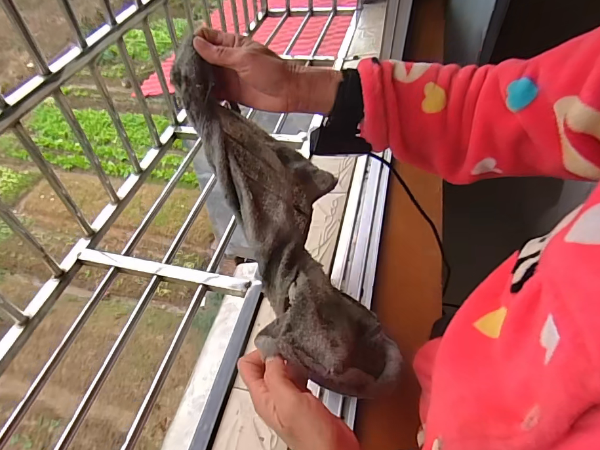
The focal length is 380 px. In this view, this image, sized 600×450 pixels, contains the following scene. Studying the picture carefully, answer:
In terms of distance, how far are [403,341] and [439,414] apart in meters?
0.276

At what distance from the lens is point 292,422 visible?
293mm

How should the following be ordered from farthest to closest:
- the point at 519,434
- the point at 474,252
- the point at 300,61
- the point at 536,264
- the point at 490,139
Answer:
1. the point at 300,61
2. the point at 474,252
3. the point at 490,139
4. the point at 536,264
5. the point at 519,434

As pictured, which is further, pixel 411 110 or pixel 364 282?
pixel 364 282

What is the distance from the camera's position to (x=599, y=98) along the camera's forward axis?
0.903 ft

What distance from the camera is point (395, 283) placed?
0.607 meters

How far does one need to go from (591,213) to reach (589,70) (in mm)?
120

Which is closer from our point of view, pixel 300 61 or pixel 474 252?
pixel 474 252

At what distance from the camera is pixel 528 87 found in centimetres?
33.5

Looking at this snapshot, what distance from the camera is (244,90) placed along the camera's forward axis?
1.403 feet

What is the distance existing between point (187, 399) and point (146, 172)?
207.4cm

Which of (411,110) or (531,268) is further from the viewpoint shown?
(411,110)

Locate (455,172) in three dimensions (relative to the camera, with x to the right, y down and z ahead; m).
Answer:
(0.176, -0.060, 0.441)

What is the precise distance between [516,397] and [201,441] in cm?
39.6

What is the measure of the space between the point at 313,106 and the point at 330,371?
0.919ft

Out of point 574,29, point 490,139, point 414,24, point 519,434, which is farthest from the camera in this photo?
point 574,29

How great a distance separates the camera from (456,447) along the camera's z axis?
0.251 m

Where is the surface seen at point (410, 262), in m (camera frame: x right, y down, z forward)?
(0.176, 0.060, 0.620)

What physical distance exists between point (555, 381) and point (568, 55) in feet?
0.814

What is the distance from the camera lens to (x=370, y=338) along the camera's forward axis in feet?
1.517

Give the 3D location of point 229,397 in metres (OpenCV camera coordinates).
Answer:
(-0.100, 0.241, 0.519)

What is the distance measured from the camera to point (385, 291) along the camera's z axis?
0.601 metres

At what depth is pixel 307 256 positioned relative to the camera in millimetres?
474
